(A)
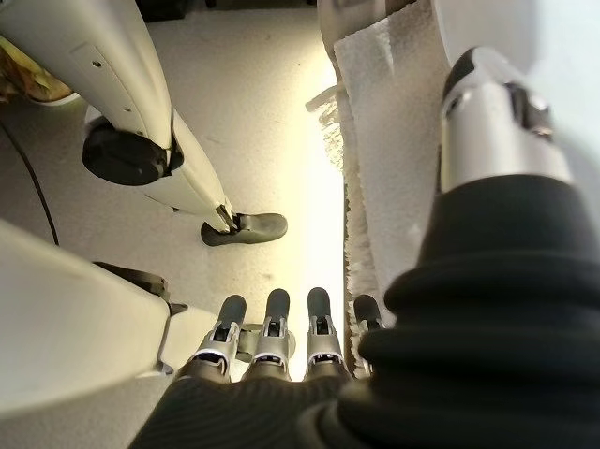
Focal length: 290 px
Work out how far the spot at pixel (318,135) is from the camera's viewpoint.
about 678 mm
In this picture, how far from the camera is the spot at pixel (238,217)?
about 585 mm
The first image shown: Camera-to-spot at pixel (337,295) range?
about 522 mm
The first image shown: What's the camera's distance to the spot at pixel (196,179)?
about 403 mm
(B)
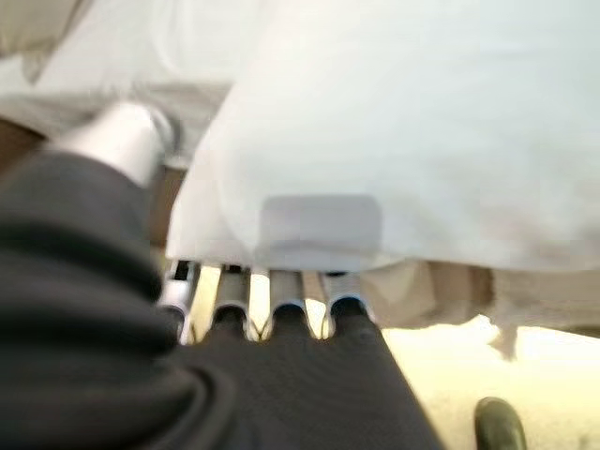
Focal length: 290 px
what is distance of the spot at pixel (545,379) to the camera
about 425 mm
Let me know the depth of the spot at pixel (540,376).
about 428 mm
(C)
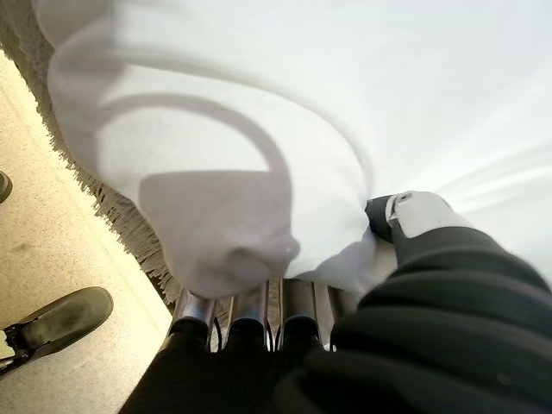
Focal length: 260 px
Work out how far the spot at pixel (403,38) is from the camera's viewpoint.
about 100 mm
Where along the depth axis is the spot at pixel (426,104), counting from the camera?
about 108 mm
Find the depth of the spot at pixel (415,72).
about 104 mm
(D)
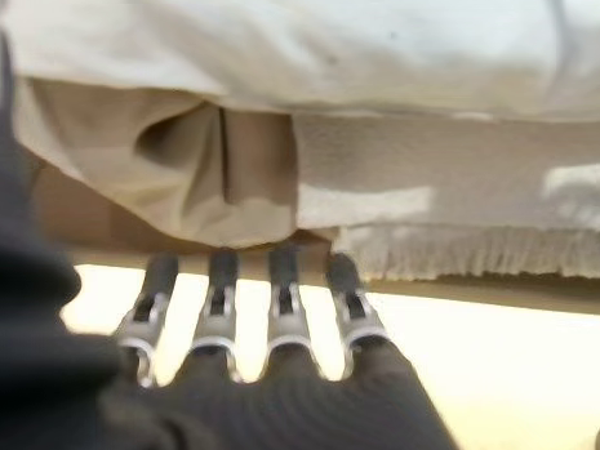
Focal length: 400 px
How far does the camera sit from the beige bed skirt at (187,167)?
about 248 mm
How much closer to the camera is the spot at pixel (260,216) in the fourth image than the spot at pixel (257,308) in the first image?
233 mm
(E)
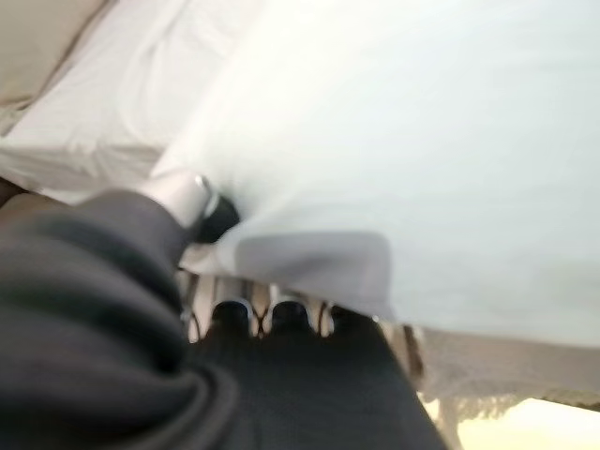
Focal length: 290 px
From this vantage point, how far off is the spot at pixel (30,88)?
about 588 mm
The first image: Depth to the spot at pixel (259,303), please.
about 528 mm
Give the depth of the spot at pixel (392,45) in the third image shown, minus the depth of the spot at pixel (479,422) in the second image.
-323 mm
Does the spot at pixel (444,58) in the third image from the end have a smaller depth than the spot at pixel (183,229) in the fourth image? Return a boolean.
true
